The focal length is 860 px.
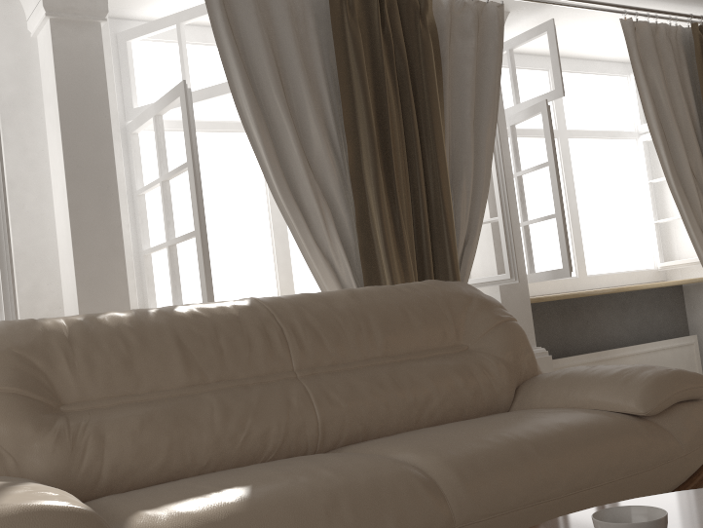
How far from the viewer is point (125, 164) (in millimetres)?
3877

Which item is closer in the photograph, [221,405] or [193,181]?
[221,405]

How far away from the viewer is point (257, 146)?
131 inches

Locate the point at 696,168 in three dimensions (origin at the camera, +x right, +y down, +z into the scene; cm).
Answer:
(190, -53, 480)

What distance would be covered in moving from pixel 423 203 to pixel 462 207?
26 cm

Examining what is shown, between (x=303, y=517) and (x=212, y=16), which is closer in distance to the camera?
(x=303, y=517)

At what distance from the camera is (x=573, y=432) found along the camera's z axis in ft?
7.11

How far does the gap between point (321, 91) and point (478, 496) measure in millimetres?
2039

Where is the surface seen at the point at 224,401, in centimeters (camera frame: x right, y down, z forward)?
(-33, 35, 221)

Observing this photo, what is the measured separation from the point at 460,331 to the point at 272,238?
5.56 ft

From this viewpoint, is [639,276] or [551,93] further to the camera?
[639,276]

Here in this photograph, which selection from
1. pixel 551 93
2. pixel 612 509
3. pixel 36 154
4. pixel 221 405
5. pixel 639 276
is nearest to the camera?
pixel 612 509

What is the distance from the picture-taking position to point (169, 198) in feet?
11.8

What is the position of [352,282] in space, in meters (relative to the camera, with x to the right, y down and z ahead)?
(0.01, 0.08, 3.45)

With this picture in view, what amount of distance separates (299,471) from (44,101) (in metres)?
2.21

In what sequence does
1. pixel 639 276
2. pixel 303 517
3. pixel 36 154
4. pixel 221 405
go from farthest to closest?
pixel 639 276, pixel 36 154, pixel 221 405, pixel 303 517

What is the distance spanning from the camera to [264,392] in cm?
229

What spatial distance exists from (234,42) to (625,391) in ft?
6.30

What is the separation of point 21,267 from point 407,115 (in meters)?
1.71

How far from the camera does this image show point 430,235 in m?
3.67

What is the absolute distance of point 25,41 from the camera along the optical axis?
141 inches

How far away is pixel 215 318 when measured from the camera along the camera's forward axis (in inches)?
94.3

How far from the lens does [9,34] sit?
356 centimetres
